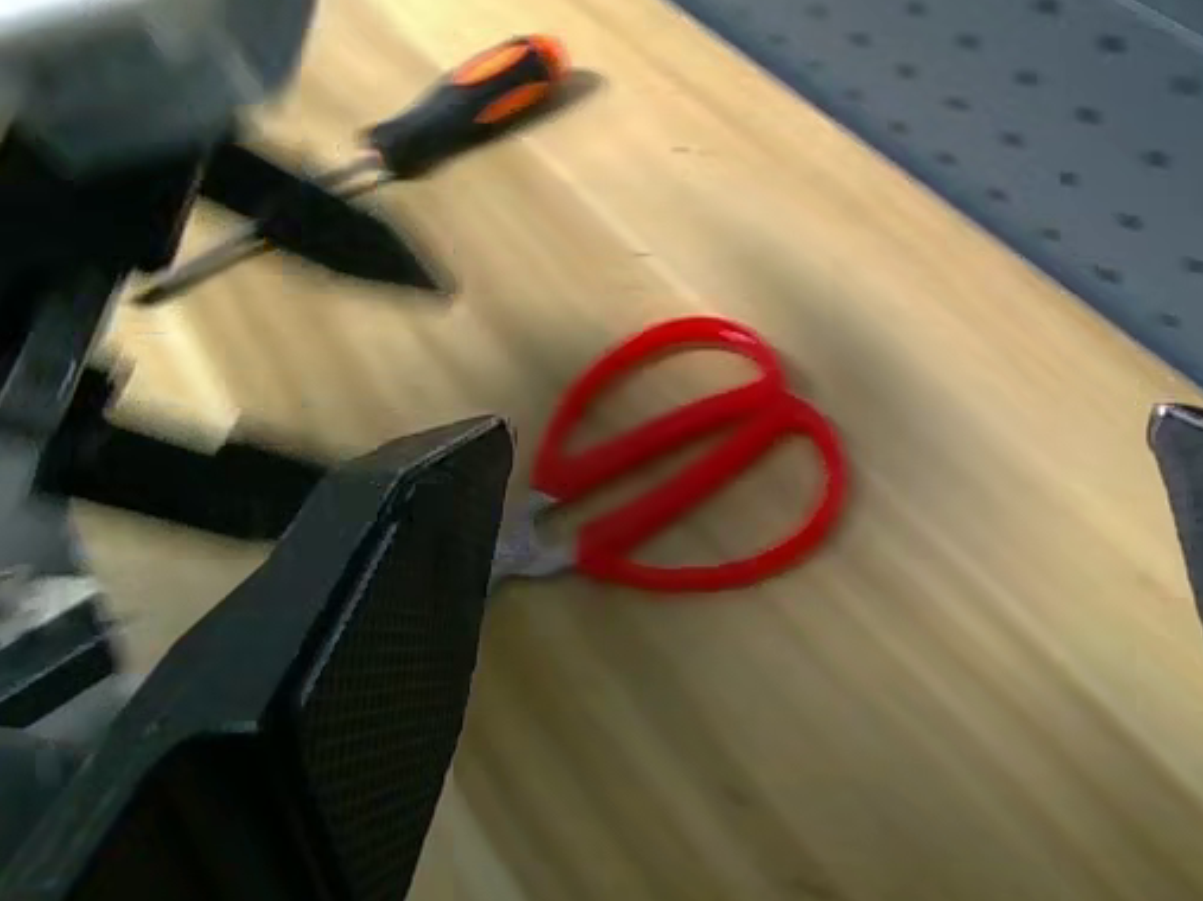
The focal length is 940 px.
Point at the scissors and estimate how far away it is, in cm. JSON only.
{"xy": [753, 416], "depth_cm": 28.5}
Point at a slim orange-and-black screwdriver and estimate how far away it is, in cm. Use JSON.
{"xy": [497, 86], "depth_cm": 36.0}
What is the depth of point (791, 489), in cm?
27.1
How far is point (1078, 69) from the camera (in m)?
0.281
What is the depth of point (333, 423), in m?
0.286
